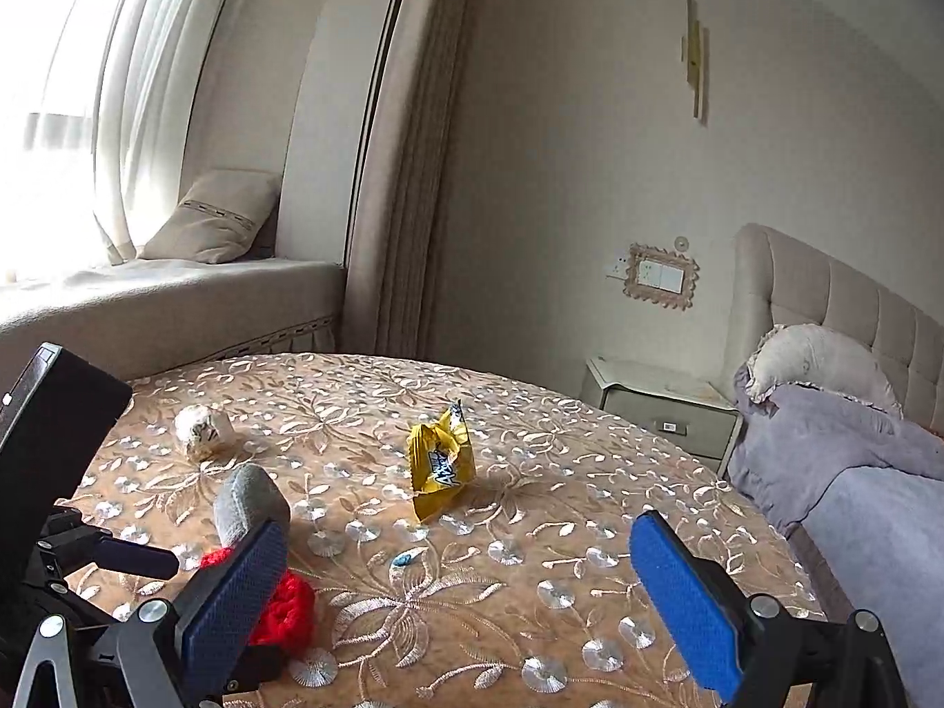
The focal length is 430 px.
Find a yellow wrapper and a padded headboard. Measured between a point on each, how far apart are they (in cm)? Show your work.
Yellow wrapper: pixel (438, 450), depth ≈ 30.7 cm
Padded headboard: pixel (787, 281), depth ≈ 111.7 cm
Difference in the image plane ≈ 126.0 cm
Depth difference = 111.7 - 30.7 = 81.0 cm
Straight-line distance = sqrt(difference in the image plane^2 + depth difference^2) = sqrt(126.0^2 + 81.0^2) = 149.8 cm
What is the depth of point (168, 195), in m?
1.043
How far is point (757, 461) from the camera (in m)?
0.949
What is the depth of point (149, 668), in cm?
4.7
